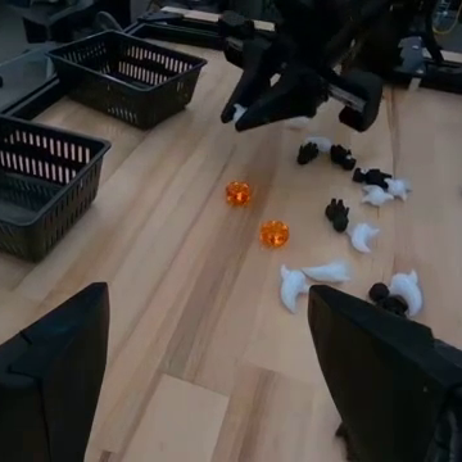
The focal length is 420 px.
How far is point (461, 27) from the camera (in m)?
3.35
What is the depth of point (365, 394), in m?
0.08
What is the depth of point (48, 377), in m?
0.07
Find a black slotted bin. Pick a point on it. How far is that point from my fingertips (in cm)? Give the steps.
Where the fingertips would meet: at (228, 307), depth ≈ 11.0 cm
Black slotted bin: at (137, 95), depth ≈ 42.2 cm
Ahead = object depth − fingertip depth = 42.2 − 11.0 = 31.2 cm
Right of the fingertips ≈ -6.3 cm
Down from the fingertips ≈ -16.1 cm
Straight-line distance = √(ahead² + right² + down²) = √(31.2² + (-6.3)² + (-16.1)²) = 35.7 cm
